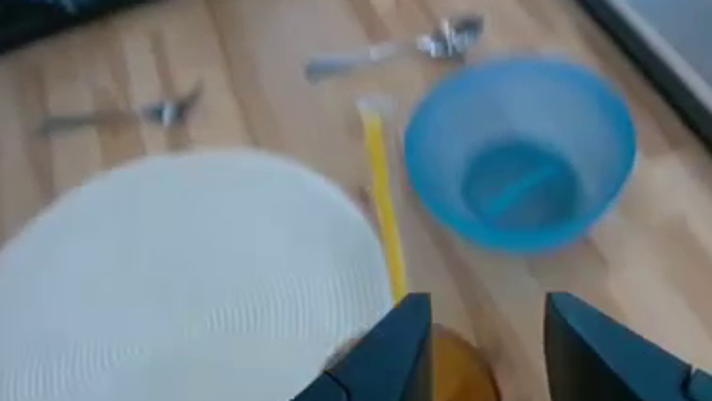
Q: Is the bowl at (x=519, y=135) narrower than 430 millimeters or not? (yes/no)
A: Yes
Q: To land on the bowl at (x=519, y=135), should the spoon at (x=443, y=44) move up or down on screen?
A: Down
Q: Assuming the camera doesn't move, which way should the bowl at (x=519, y=135) be pushed sideways so it sits in the horizontal centre of the image?
A: Left
